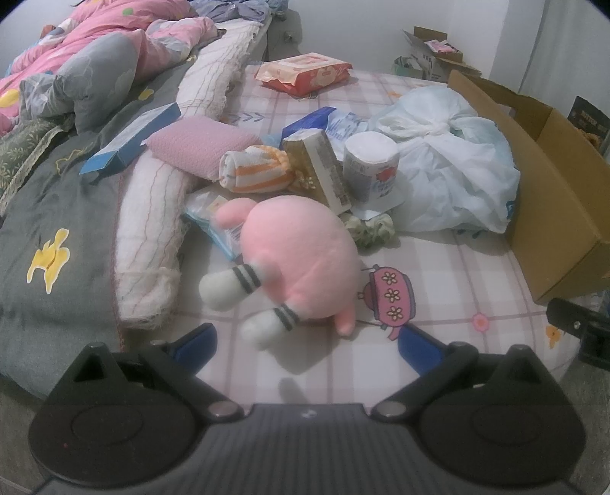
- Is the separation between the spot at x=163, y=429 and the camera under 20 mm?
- no
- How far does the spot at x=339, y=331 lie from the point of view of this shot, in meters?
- ~0.218 m
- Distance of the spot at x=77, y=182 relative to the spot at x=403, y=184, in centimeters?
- ~36.4 cm
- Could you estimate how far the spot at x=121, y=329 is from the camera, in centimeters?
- ~18.1 cm
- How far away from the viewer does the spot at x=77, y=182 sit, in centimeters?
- ~24.1 cm
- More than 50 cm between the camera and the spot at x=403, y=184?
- no
